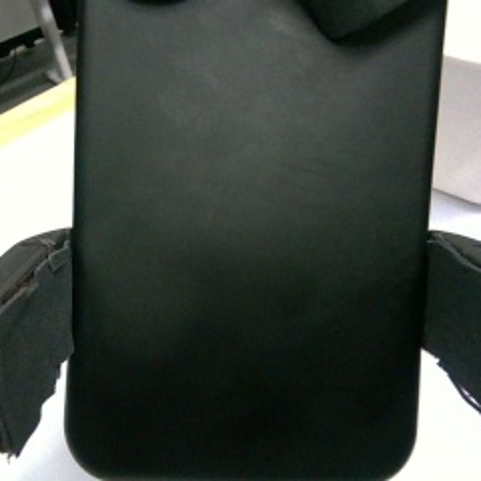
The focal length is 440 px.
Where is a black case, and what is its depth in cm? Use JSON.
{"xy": [255, 125], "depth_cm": 8.7}
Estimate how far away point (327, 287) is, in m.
0.09
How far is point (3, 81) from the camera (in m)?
1.89
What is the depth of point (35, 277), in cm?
7.7
